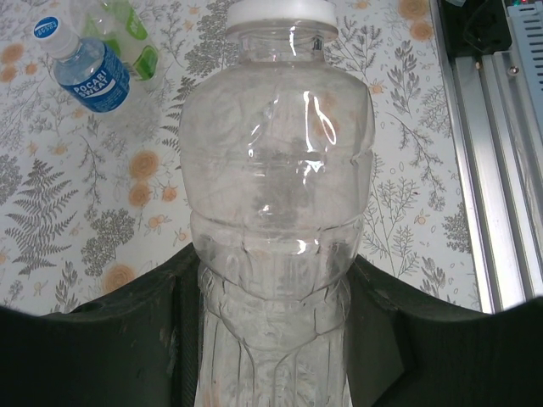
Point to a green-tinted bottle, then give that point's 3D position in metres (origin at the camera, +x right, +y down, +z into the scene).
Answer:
(127, 32), at (-0.161, -0.197, 0.377)

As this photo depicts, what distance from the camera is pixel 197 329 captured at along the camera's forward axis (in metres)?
0.117

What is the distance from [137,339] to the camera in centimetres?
7.0

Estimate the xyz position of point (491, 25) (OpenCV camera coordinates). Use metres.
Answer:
(0.270, -0.216, 0.397)

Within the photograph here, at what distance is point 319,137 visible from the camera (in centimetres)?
8.2

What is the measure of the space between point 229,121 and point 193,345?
7.7 cm

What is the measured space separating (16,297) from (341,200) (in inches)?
17.88

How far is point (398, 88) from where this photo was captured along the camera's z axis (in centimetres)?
40.3

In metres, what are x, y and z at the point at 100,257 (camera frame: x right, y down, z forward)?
(-0.198, 0.063, 0.391)

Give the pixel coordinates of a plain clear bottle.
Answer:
[276, 170]

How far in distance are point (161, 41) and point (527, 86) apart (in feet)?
1.569

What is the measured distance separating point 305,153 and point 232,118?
0.020 m

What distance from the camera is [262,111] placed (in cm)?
8.2

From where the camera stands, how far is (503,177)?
35.1 centimetres

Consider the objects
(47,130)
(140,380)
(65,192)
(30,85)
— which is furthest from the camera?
(30,85)

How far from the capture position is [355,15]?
17.59 inches

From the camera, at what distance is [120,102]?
0.365 m

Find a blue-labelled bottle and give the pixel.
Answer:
[87,68]

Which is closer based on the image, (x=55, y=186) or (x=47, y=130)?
(x=55, y=186)

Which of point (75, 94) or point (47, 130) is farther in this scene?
point (47, 130)
